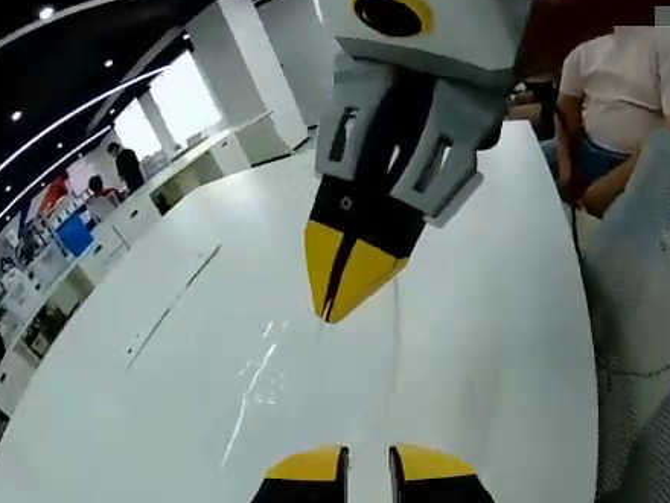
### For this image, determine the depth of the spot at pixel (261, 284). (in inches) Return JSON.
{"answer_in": 18.0}

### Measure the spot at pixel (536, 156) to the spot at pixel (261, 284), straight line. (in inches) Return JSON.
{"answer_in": 20.3}

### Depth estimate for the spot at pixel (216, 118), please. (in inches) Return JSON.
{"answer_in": 202.2}

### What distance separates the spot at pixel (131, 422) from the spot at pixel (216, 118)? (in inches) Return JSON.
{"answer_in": 227.3}

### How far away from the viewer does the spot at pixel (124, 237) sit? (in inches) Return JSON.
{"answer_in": 85.3}

